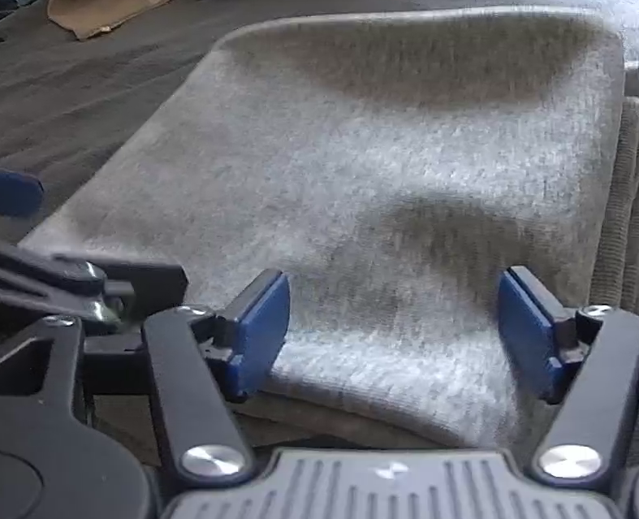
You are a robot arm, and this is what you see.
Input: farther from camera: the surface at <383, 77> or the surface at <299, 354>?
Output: surface at <383, 77>
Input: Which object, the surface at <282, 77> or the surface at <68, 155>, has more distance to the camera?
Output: surface at <68, 155>
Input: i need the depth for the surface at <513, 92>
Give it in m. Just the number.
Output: 0.221
